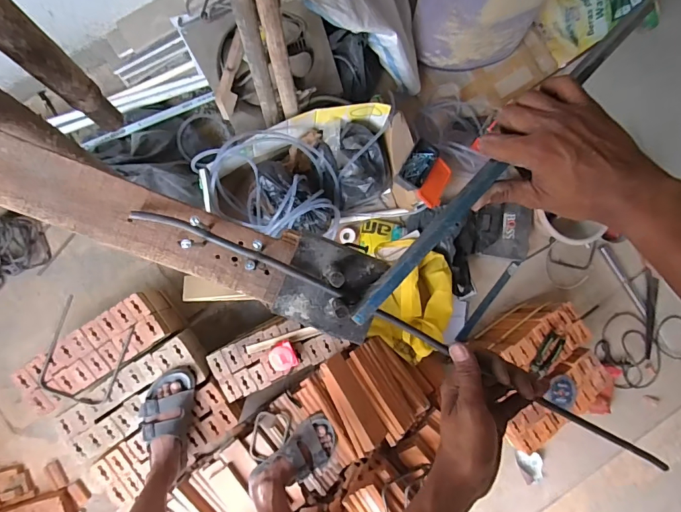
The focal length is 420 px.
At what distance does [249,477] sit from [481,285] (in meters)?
0.92

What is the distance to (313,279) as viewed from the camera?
378 mm

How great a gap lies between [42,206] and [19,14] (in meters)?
0.17

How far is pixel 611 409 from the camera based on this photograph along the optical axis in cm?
139.9

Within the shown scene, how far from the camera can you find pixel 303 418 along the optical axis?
1.10m

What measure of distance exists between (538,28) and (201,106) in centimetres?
119.7

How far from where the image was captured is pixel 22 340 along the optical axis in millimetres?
1190

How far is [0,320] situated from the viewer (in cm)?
118.6

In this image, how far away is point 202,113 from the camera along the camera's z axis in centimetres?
128.0

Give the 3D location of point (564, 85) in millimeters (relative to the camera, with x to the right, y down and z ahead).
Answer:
(189, -143, 351)

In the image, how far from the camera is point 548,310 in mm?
1218

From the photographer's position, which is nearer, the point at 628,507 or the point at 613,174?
the point at 613,174

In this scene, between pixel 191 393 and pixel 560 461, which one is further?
pixel 560 461

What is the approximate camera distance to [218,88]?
3.719 ft

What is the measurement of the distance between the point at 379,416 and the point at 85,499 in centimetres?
89.5

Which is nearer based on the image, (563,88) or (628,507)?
(563,88)

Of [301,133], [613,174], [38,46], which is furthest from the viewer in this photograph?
[301,133]

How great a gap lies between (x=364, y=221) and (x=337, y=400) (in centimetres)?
56.0

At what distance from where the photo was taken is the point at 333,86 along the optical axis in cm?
125.7

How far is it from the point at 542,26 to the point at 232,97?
3.739 ft

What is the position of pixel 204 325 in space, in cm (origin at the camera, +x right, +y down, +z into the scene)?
(-41.8, 21.3, 128.3)

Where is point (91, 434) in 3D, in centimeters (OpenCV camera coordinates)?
(-60.0, 43.0, 100.5)

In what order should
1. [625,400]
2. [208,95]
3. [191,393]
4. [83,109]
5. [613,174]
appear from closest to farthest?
[613,174] → [83,109] → [191,393] → [208,95] → [625,400]
